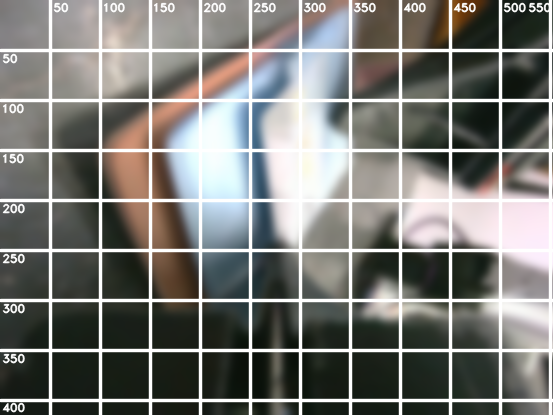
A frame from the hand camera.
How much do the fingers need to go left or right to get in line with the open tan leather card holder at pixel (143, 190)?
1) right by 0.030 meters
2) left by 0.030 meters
2
